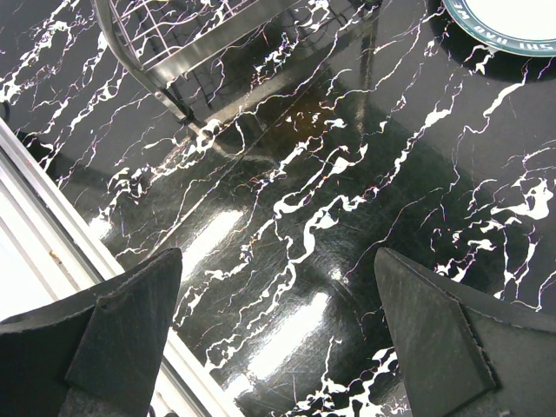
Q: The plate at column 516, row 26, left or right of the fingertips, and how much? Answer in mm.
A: right 243
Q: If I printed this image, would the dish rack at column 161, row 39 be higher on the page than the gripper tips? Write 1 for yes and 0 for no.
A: 1
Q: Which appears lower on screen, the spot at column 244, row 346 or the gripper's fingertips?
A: the spot at column 244, row 346
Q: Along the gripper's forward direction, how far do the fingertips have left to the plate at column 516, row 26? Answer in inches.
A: 11.2
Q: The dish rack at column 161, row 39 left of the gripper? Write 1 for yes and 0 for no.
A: 1
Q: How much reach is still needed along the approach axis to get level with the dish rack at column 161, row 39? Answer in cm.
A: 37.3
